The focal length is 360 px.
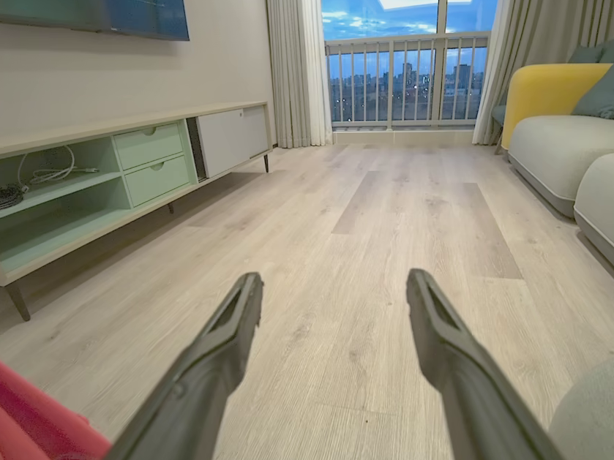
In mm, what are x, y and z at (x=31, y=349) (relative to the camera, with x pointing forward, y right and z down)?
(1060, -768, 336)

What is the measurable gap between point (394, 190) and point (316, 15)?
88.42 inches

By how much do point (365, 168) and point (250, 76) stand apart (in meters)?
1.358

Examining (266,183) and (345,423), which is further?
(266,183)

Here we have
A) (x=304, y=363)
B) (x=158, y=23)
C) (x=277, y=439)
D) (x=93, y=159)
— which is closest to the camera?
(x=277, y=439)

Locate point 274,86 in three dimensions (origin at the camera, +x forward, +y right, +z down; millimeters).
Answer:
(3655, -316, -1435)

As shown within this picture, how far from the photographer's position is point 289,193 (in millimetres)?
2297

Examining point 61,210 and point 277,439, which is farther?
point 61,210

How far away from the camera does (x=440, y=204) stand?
1.940 m

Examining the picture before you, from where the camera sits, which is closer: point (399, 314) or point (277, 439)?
point (277, 439)

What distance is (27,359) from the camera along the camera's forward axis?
1025mm

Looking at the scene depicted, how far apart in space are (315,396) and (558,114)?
2.644m

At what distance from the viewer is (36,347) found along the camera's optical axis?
106.9 cm

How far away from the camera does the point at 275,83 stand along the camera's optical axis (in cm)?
363.3

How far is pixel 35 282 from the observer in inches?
57.03

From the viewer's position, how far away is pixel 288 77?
3.603m

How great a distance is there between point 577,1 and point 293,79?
8.484 feet

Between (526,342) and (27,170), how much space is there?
1.746 metres

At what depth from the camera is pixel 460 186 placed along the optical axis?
223.2cm

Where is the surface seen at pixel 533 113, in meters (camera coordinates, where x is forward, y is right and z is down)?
(2.491, 1.625, -0.834)

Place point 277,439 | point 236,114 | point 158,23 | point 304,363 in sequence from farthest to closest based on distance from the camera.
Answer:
point 236,114 → point 158,23 → point 304,363 → point 277,439

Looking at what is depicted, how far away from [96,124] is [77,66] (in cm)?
33.6

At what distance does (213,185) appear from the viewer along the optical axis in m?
2.614
